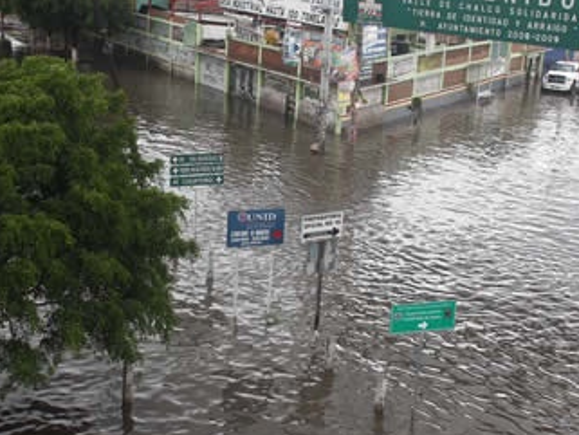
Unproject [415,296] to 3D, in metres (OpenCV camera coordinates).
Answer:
(2.91, 1.83, 21.15)

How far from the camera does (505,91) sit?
5370cm

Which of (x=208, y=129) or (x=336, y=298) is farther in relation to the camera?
(x=208, y=129)

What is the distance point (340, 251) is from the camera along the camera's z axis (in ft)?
78.5

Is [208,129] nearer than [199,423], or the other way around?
[199,423]

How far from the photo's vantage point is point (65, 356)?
17.4 meters

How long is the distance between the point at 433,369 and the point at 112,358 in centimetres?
687

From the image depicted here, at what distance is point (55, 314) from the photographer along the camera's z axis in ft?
42.5

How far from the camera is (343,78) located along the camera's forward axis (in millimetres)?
36212

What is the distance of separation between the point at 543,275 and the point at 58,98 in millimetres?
14089

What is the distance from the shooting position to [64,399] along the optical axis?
52.1 feet

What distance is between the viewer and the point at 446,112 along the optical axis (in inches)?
1777

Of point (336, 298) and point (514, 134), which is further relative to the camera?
point (514, 134)

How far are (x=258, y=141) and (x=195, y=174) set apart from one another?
15.2 meters

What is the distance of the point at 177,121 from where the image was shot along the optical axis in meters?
38.4

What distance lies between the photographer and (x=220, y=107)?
42.0 m

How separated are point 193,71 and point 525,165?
20.0 metres

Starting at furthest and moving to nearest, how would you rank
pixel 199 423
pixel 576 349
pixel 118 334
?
pixel 576 349 → pixel 199 423 → pixel 118 334

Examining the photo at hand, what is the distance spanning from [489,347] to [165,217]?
8066 mm

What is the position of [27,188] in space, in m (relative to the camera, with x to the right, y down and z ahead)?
(-3.79, -0.42, 13.10)

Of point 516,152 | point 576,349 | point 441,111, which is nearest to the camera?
point 576,349

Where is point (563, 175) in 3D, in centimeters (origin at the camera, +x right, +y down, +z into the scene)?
(1002, -152, 3352)

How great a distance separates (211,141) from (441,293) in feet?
51.4
